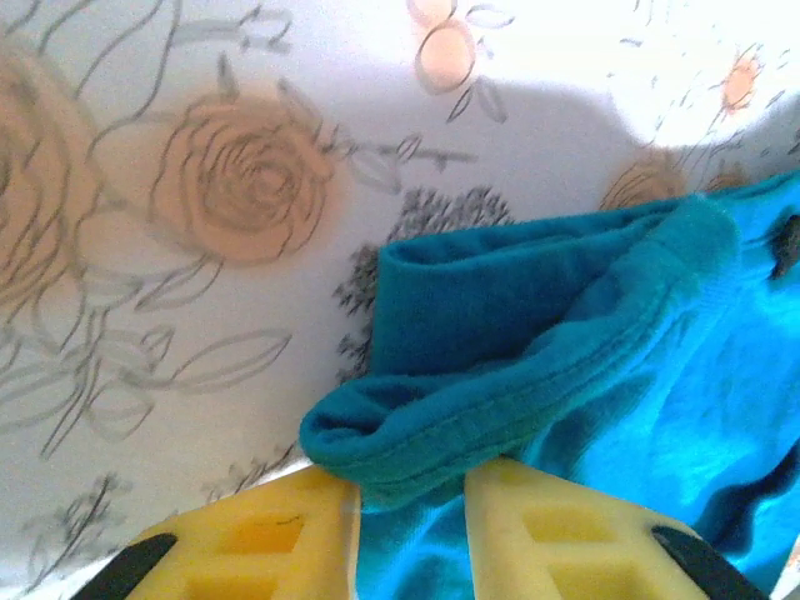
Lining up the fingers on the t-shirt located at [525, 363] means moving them 1 inch right and 1 inch up.
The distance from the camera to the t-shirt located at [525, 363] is 3 inches.
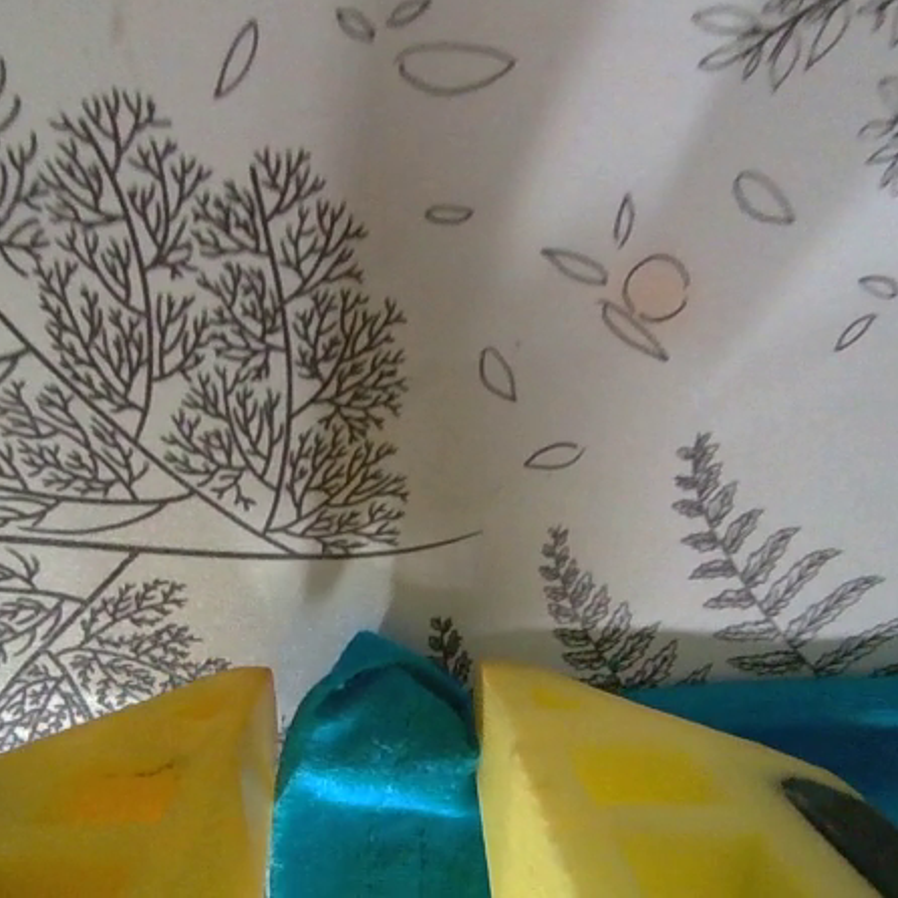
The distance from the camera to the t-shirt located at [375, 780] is 4 inches.
